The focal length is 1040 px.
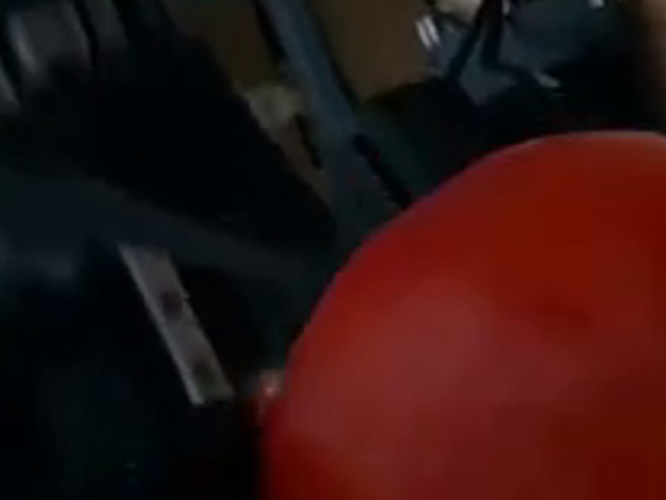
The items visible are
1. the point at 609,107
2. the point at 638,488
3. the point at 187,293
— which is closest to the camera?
the point at 638,488

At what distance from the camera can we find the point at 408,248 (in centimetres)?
9.5

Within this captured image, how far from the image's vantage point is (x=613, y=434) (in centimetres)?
7.8

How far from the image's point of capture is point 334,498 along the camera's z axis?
8.8cm

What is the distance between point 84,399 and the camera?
0.277 m

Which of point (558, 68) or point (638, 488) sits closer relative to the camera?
point (638, 488)

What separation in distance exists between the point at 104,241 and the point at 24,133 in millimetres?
27

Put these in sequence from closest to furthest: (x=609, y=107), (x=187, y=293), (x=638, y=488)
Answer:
1. (x=638, y=488)
2. (x=187, y=293)
3. (x=609, y=107)

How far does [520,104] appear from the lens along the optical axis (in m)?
0.527

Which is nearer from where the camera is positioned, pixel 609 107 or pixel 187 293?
pixel 187 293

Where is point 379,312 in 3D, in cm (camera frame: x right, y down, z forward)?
(0.4, 0.6, 9.2)

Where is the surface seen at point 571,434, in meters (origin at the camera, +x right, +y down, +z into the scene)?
(0.019, 0.014, 0.079)

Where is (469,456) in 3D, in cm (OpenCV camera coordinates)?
(1.1, 1.6, 8.2)

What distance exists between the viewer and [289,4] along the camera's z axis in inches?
90.81

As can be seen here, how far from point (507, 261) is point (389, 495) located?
0.071 feet

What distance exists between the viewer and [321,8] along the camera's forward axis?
2.304 meters

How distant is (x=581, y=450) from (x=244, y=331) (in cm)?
20.3

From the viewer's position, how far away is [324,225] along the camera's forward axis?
0.682 ft

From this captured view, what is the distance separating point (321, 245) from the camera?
7.99 inches

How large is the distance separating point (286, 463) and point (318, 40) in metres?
2.292
